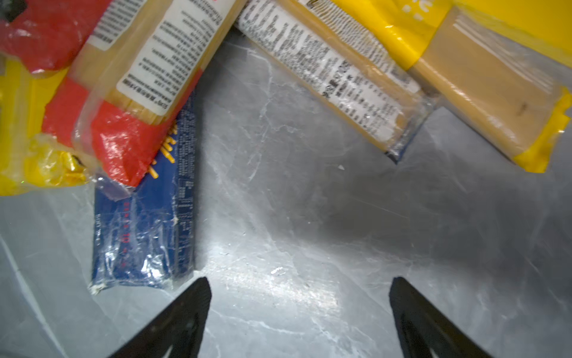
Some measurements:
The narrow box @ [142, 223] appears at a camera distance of 0.162 m.
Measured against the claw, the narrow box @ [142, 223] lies left.
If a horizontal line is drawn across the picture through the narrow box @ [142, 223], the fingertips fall below it.
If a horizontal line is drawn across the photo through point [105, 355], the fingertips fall above it.
